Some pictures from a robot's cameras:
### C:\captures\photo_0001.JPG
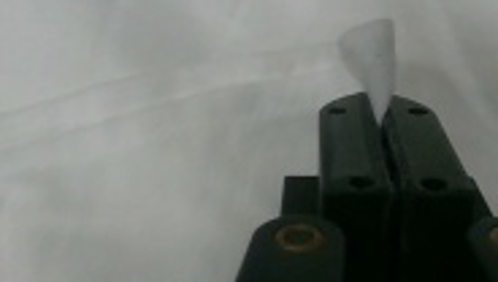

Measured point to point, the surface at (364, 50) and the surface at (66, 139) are 9 centimeters apart.
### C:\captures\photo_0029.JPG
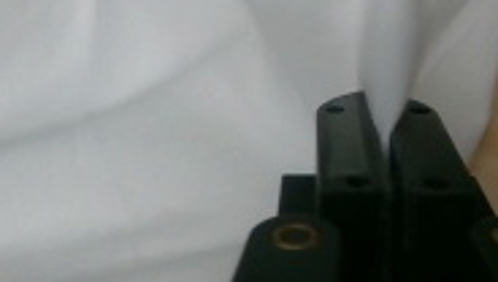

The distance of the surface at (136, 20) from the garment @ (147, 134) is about 4 centimeters.
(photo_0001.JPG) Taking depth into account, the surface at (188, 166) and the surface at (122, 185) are 2 centimeters apart.
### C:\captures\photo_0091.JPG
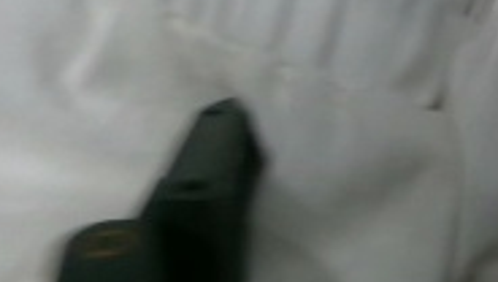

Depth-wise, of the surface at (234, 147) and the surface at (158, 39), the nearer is the surface at (234, 147).
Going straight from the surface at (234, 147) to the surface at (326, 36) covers 3 centimeters.
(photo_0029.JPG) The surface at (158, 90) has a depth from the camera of 19 centimeters.
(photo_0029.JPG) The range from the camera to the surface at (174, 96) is 18 centimeters.
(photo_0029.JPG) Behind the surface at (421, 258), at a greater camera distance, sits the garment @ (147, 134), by 10 centimeters.
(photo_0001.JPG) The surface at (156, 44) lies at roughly 18 centimeters from the camera.
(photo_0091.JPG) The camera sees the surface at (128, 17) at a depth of 12 centimeters.
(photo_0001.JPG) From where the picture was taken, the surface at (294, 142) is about 17 centimeters away.
